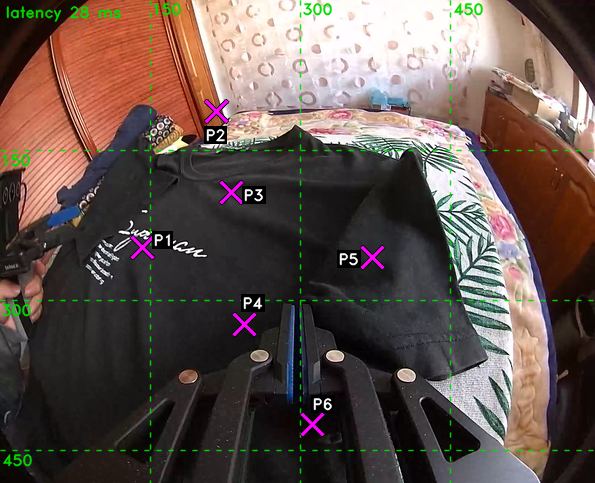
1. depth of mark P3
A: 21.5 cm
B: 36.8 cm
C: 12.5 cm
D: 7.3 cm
A
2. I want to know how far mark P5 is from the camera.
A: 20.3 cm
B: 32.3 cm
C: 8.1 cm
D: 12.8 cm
D
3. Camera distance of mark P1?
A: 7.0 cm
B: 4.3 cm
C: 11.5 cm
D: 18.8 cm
D
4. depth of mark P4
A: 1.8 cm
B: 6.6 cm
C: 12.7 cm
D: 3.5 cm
C
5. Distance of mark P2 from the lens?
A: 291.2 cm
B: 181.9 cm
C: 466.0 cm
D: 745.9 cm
B
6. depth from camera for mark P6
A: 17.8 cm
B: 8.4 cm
B
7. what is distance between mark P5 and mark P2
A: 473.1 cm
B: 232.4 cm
B
